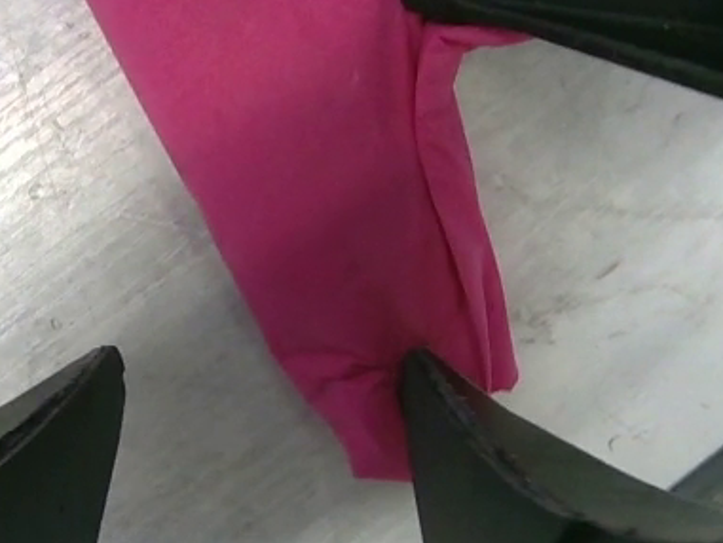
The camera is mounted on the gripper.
range to the spot at pixel (x=141, y=211) (centimetres) = 14.8
range to the spot at pixel (x=137, y=483) (centimetres) = 15.7
range to the spot at pixel (x=310, y=152) (centimetres) = 14.6
range to the spot at pixel (x=649, y=473) (centimetres) = 18.7
